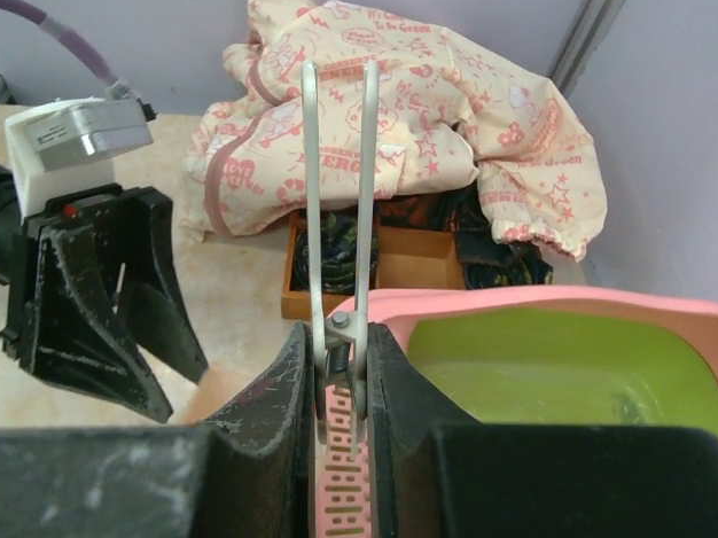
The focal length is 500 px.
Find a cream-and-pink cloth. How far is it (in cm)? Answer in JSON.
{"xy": [480, 124], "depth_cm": 53.0}
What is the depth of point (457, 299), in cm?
39.7
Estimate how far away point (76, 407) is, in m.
0.423
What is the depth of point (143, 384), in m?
0.275
